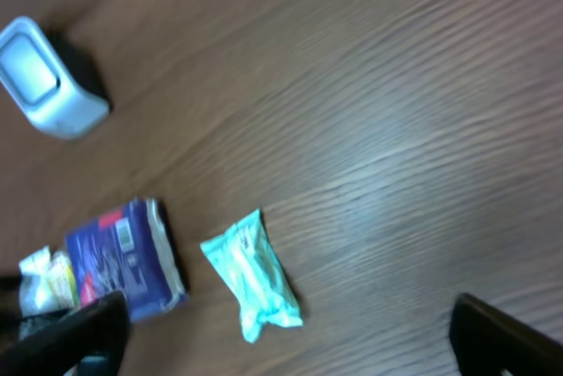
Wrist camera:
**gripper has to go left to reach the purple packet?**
yes

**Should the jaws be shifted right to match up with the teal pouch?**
no

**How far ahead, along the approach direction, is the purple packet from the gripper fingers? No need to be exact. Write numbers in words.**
twenty-five centimetres

